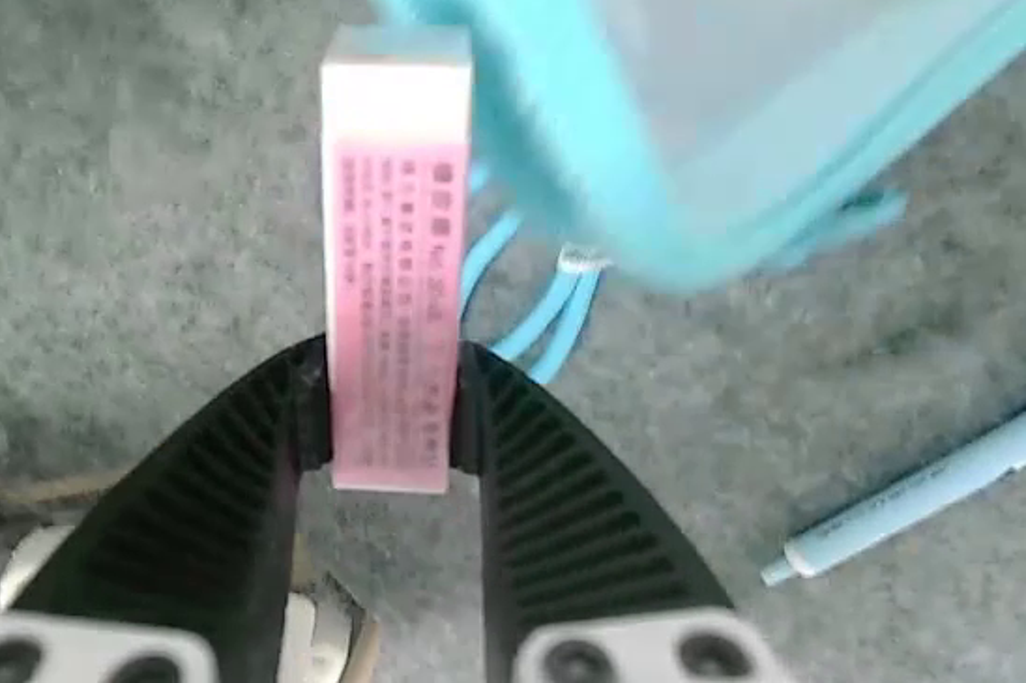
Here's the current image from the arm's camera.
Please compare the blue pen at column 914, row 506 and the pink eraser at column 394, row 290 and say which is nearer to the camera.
The pink eraser.
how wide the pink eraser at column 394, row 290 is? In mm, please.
18 mm.
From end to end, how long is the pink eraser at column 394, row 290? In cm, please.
6.8 cm.
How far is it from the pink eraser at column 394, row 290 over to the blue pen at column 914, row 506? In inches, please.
7.3 in.
